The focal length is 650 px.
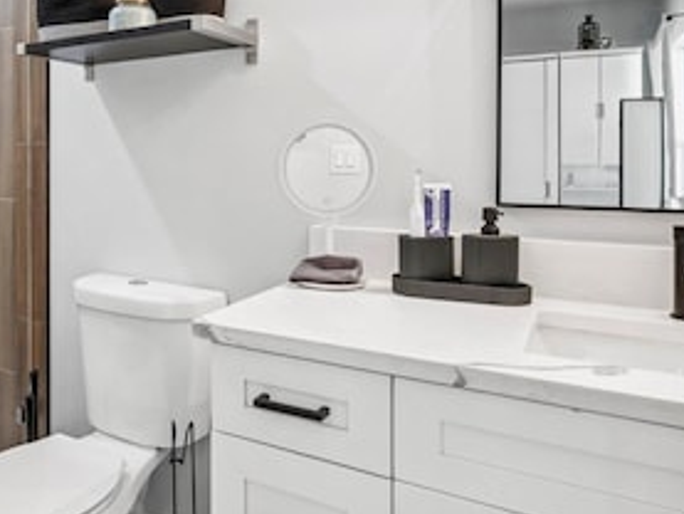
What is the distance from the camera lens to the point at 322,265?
148cm

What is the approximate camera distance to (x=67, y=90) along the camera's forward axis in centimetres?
180

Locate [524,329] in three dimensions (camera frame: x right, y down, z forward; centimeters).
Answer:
(27, 11, 122)

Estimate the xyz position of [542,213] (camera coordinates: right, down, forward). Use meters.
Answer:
(0.37, -0.10, 1.46)

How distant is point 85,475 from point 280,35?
44.2 inches

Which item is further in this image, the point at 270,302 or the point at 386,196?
the point at 386,196

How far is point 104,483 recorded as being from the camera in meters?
1.43

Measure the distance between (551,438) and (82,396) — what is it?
1.41 m

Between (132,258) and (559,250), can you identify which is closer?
(559,250)

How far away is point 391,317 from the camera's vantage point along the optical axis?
49.2 inches

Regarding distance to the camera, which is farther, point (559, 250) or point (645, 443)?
point (559, 250)

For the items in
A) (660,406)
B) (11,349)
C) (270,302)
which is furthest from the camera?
(11,349)

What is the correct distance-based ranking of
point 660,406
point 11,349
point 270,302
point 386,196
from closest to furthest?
point 660,406 < point 270,302 < point 386,196 < point 11,349

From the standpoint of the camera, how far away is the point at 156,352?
1.58m

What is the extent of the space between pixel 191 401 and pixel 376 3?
1025 millimetres

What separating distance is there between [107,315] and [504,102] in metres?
1.04

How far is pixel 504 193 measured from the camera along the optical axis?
4.80ft

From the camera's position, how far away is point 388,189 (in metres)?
1.54

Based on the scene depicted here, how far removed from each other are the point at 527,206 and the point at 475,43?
1.15 feet

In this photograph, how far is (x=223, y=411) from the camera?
114 cm

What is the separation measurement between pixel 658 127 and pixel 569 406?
2.18ft

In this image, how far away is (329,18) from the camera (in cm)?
152

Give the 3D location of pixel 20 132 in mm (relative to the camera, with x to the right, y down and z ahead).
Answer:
(-993, -379, 1839)
